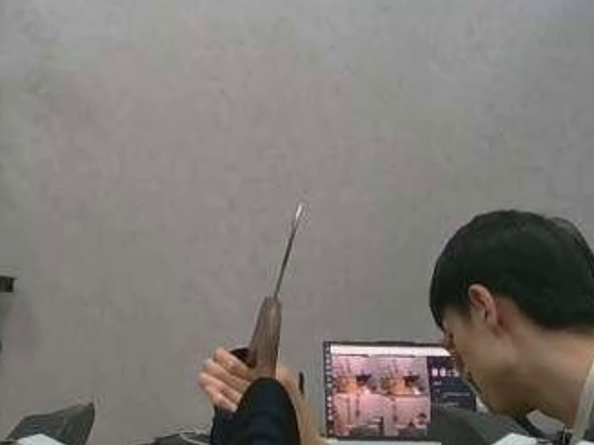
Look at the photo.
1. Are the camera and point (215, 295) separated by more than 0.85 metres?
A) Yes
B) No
A
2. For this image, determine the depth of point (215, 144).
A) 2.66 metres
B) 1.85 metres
B
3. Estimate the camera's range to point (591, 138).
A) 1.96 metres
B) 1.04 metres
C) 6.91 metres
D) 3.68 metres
A
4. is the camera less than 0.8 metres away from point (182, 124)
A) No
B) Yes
A
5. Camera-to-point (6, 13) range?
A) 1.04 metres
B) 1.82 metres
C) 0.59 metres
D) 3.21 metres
B
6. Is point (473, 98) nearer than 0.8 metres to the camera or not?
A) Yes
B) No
B
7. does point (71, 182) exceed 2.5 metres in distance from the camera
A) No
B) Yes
A
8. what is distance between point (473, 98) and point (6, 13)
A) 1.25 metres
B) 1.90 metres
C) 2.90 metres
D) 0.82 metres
A
